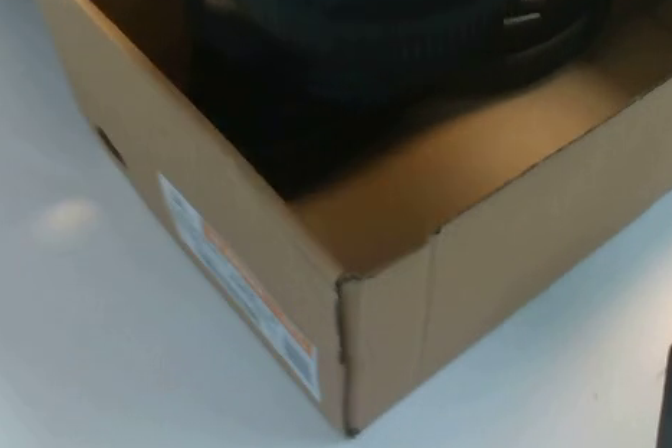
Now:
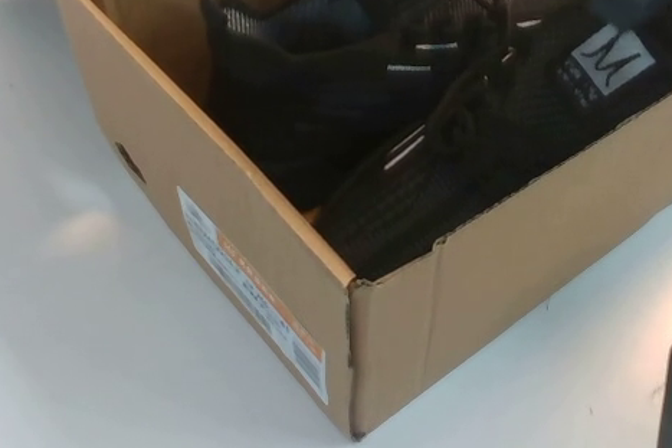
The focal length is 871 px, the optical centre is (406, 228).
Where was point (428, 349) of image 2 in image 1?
[423, 342]
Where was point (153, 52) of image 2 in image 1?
[131, 29]
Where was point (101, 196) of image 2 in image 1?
[80, 181]
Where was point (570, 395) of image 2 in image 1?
[571, 386]
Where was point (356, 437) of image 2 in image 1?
[350, 433]
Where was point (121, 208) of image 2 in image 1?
[101, 193]
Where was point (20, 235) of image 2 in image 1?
out of view
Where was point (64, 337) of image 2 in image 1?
[42, 330]
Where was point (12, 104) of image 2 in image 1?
out of view
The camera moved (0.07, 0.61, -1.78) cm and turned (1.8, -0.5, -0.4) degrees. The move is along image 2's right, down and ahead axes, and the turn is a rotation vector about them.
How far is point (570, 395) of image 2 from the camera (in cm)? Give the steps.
Match in image 1: (571, 386)
Lens distortion: small
With the camera's turn undone = (571, 386) rotated by (-1.8, 0.5, 0.4) degrees = (579, 416)
Disparity in y = 416 − 395 = 21 px
Pixels from centre = 416 − 228 = 188 px
Depth = (focal length × move down − pixels from centre × move ahead) ÷ disparity = (871 × 0.61 − 188 × (-1.78)) ÷ 21 = (531.31 − (-334.64)) ÷ 21 = 865.95 ÷ 21 = 41.2 cm
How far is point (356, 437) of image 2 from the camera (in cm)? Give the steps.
Match in image 1: (350, 433)
Lens distortion: small
With the camera's turn undone = (350, 433) rotated by (-1.8, 0.5, 0.4) degrees = (356, 462)
Disparity in y = 462 − 437 = 25 px
Pixels from centre = 462 − 228 = 234 px
Depth = (focal length × move down − pixels from centre × move ahead) ÷ disparity = (871 × 0.61 − 234 × (-1.78)) ÷ 25 = (531.31 − (-416.52)) ÷ 25 = 947.83 ÷ 25 = 37.9 cm
